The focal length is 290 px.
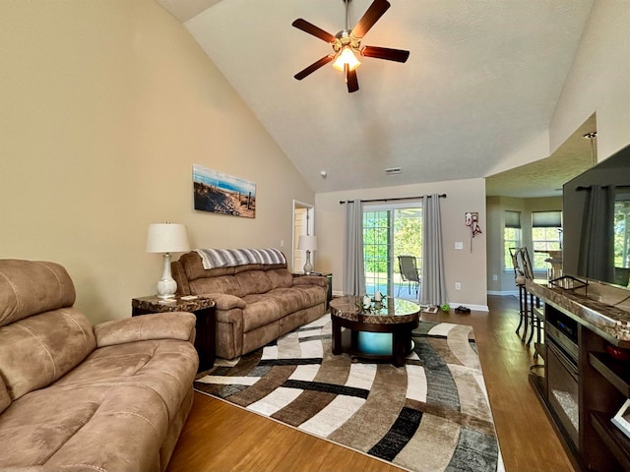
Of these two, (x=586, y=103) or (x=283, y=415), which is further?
(x=586, y=103)

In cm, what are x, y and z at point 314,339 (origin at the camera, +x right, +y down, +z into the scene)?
(-1, 120, 333)

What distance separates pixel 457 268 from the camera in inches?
206

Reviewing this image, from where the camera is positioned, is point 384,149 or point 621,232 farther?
point 384,149

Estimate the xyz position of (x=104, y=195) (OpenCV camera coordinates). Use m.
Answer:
(-1.89, -0.37, 2.59)

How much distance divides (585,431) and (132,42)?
446 cm

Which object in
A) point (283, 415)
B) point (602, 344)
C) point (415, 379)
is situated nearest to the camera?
point (602, 344)

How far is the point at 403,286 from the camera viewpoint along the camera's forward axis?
5891 mm

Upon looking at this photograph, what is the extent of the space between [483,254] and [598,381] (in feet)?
12.9

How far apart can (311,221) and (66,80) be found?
4634 millimetres

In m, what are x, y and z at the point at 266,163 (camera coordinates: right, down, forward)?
(-0.81, -1.21, 4.83)

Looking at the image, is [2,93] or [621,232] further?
[2,93]

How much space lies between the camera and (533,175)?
4.83 m

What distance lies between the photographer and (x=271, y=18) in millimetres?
3131

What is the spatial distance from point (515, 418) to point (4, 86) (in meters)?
4.07

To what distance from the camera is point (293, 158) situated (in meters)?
5.46

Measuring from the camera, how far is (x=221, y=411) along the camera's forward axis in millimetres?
1926

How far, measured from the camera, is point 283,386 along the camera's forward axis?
224 cm

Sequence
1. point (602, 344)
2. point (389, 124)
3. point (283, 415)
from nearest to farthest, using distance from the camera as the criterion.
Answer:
point (602, 344) < point (283, 415) < point (389, 124)

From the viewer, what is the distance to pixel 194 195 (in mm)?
3520

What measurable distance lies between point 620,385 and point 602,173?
3.90 feet

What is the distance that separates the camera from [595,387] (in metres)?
1.43

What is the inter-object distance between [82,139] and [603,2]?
14.3ft
